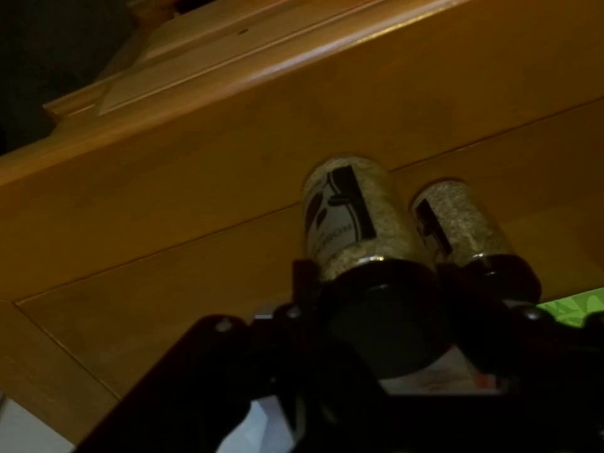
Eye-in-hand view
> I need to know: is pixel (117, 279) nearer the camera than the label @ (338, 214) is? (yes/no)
no
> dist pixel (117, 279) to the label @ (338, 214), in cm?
18.9 centimeters
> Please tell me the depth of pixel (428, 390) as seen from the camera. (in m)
0.346 meters
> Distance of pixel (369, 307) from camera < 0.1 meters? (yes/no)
no
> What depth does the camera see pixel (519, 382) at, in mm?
91 millimeters
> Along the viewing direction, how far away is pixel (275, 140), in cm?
26.5 centimeters
